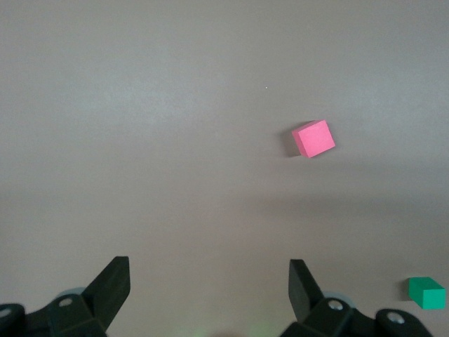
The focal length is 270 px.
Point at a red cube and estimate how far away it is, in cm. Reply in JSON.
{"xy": [313, 138], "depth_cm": 55.5}
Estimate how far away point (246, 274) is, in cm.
66.6
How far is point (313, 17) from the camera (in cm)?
56.8
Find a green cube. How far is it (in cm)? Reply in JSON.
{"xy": [427, 292], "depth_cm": 61.0}
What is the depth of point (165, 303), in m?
0.68
